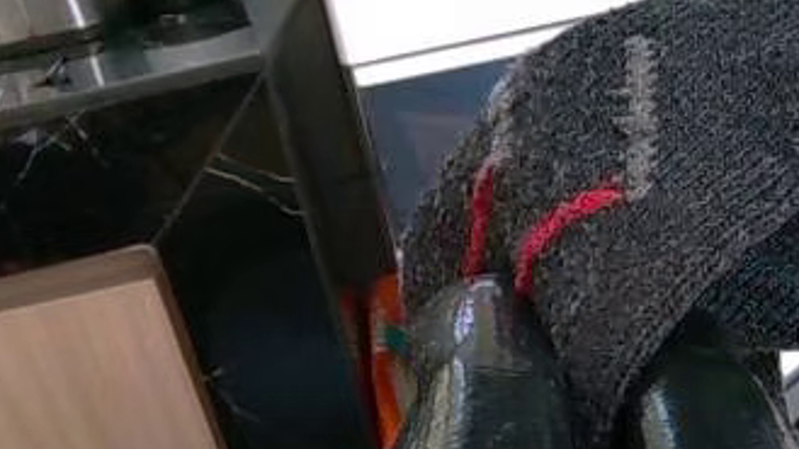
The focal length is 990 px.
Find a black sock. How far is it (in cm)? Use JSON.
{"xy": [737, 146], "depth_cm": 8.3}
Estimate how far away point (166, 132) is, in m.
0.573
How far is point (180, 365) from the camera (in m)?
0.622
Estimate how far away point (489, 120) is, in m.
0.117
